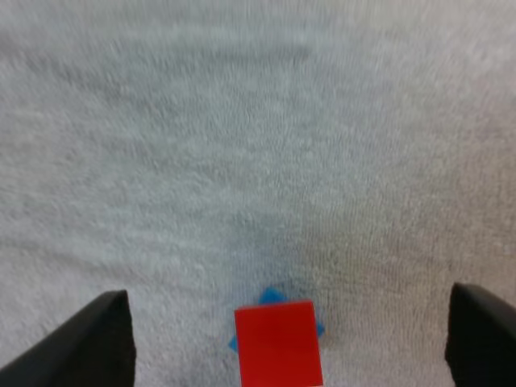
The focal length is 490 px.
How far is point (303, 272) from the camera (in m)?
0.31
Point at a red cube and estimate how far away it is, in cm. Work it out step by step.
Position in the image: (278, 343)
Edges: (239, 350), (317, 342)
Size in the image = sqrt((317 - 239)^2 + (350 - 342)^2) = 78 px
Actual size ≈ 3.8 cm
Depth = focal length * actual size / size in the image = 490 * 3.8 / 78 = 23.9 cm
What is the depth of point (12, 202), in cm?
31.8
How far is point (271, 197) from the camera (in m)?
0.32
